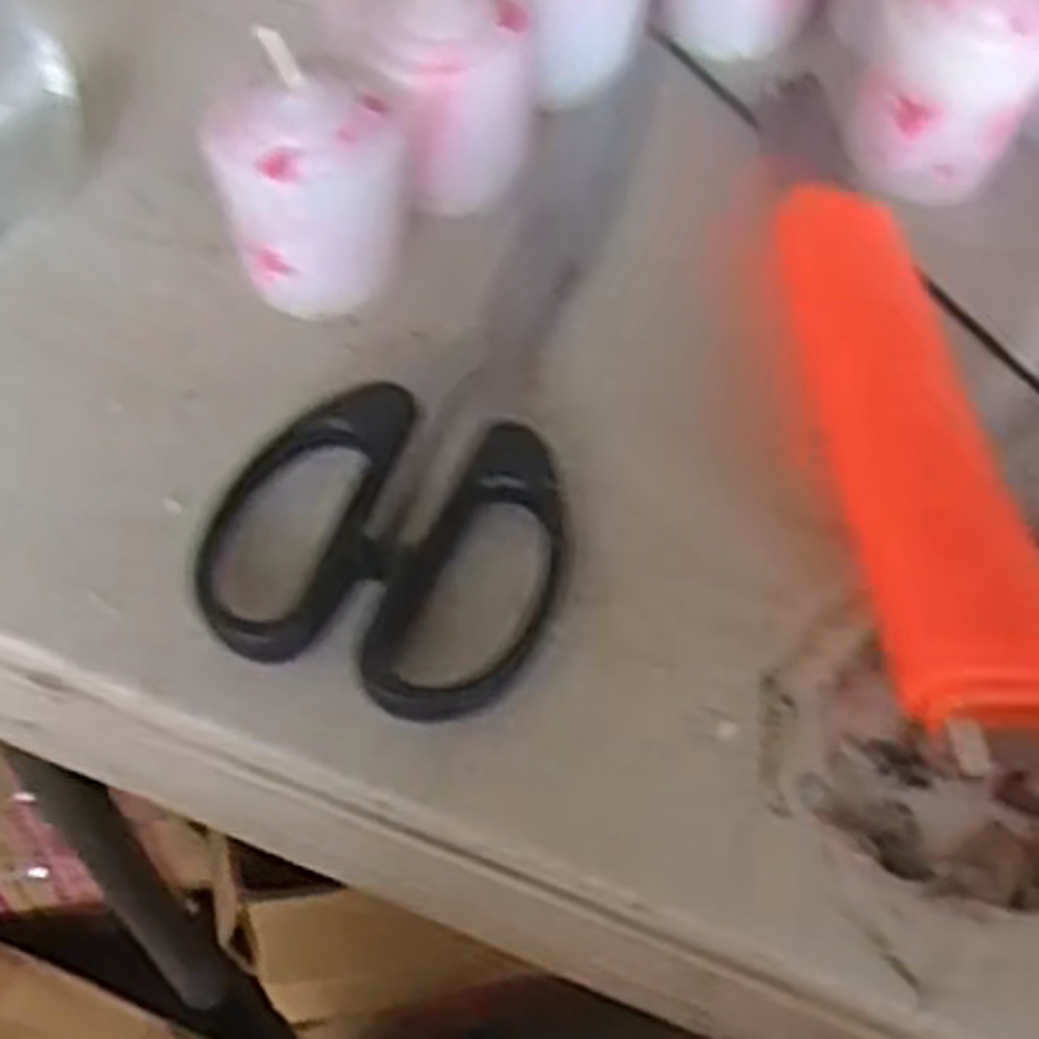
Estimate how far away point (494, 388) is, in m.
0.304
